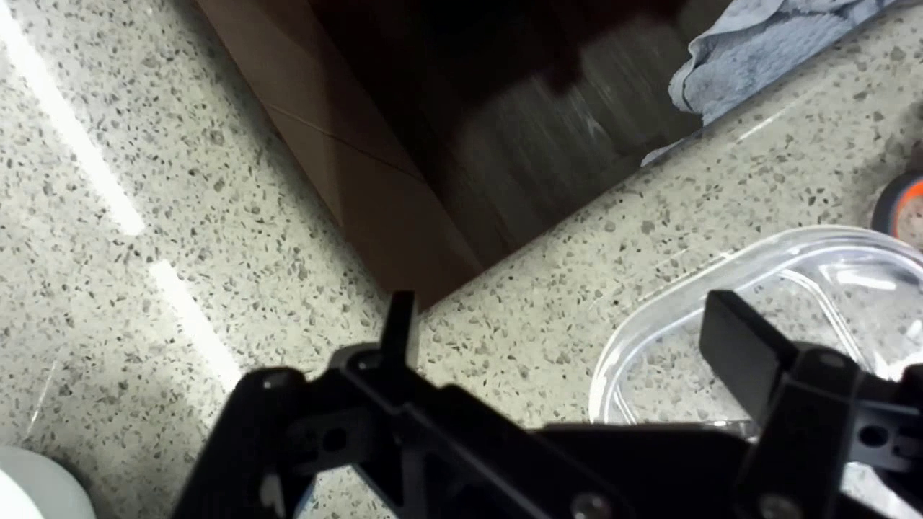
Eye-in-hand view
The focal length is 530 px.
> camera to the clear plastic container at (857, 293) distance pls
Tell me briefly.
About 8.9 in.
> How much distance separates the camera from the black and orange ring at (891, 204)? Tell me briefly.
That's 8.3 in.
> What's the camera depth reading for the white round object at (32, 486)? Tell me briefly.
Estimated at 8.7 in.
